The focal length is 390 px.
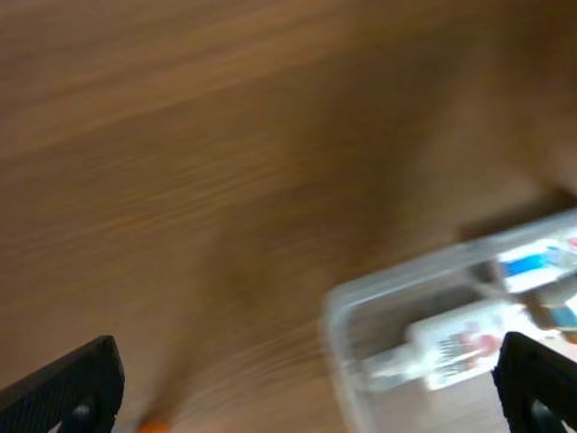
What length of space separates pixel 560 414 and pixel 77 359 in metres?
0.10

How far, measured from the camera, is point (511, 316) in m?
0.34

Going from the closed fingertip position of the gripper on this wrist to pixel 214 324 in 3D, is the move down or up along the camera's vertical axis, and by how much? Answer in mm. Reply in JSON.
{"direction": "down", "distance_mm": 64}

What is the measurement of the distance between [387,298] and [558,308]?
154 mm

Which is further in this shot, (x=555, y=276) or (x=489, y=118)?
(x=489, y=118)

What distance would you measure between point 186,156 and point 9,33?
0.618 ft

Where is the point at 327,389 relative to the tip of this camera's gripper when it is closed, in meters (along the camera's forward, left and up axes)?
(0.266, -0.031, -0.127)

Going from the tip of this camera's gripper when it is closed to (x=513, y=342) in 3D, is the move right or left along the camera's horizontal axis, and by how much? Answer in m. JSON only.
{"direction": "right", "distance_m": 0.047}

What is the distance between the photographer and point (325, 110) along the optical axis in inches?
14.48

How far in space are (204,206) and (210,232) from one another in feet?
0.08

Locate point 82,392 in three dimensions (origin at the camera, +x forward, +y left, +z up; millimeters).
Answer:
(83, 42, -36)

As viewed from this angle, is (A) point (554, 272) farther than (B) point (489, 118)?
No

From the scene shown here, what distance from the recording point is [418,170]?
1.212ft

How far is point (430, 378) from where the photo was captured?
0.33 metres

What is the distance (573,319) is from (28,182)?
1.638 feet

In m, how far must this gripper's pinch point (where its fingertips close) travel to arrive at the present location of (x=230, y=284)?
0.27

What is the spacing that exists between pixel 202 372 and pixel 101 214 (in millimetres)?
168

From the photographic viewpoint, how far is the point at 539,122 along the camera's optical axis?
37.5 centimetres

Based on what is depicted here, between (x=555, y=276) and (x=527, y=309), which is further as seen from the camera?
(x=527, y=309)

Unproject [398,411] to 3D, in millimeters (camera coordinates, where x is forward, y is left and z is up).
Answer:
(363, -105, -186)

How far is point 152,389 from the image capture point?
0.36m

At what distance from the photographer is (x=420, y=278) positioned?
14.43 inches

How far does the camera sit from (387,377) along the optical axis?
0.34 m

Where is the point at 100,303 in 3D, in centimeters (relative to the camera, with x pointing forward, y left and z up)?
(35.6, 16.6, -7.7)

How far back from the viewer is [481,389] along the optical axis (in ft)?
1.20
